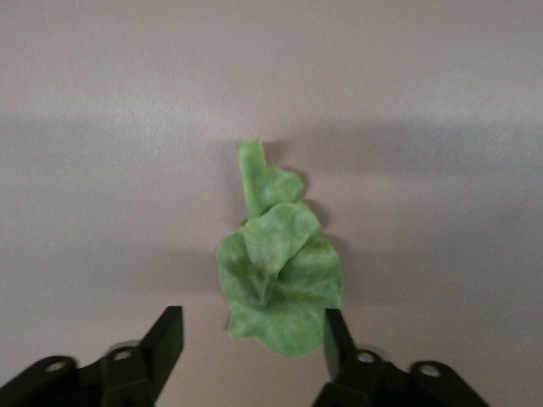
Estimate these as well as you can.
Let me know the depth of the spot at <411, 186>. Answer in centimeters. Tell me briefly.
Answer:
The spot at <411, 186> has a depth from the camera of 20.9 centimeters.
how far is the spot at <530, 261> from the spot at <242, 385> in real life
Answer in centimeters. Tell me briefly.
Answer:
A string stretched from the spot at <242, 385> to the spot at <530, 261> would measure 22.1 centimeters.
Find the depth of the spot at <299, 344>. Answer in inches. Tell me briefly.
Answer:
The range from the camera to the spot at <299, 344> is 9.0 inches.
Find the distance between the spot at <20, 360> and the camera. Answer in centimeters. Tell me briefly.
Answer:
The distance between the lens and the spot at <20, 360> is 25.7 centimeters.
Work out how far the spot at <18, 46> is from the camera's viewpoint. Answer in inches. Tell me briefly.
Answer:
The spot at <18, 46> appears at a camera distance of 8.1 inches.
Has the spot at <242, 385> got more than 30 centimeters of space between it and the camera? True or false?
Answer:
false
